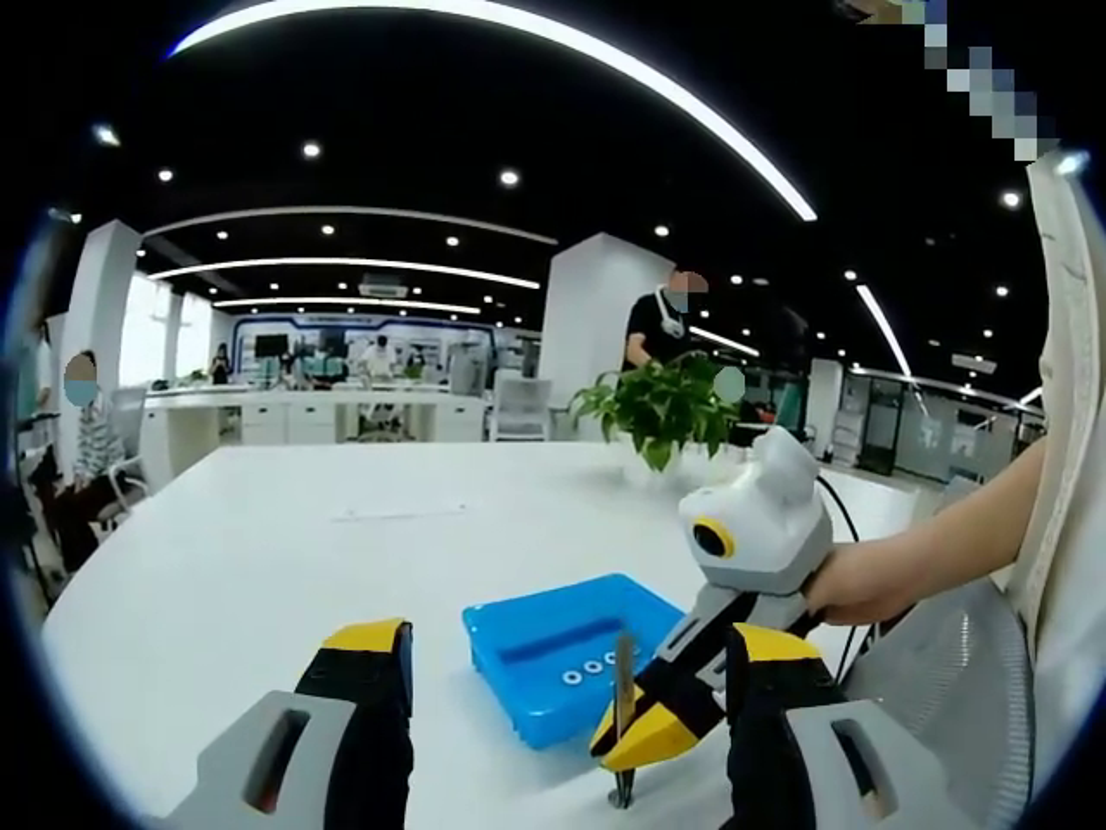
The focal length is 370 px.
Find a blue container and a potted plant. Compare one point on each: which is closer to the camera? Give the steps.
Blue container: pixel (540, 644), depth ≈ 29.3 cm
Potted plant: pixel (659, 407), depth ≈ 71.2 cm
Compare the depths: 29.3 < 71.2
Closer to the camera: blue container
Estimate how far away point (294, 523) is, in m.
0.431
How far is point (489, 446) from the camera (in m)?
1.151
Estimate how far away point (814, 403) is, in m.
4.928
